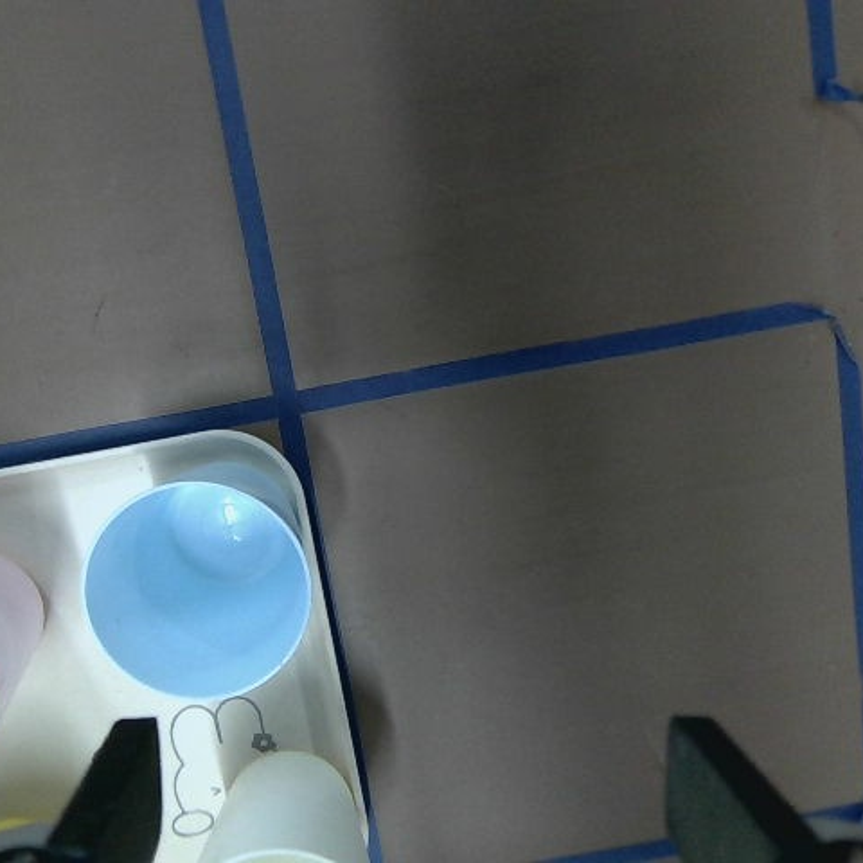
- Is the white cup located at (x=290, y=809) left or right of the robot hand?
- Left.
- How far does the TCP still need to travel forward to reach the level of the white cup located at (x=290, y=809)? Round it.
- The white cup located at (x=290, y=809) is 15 centimeters ahead.
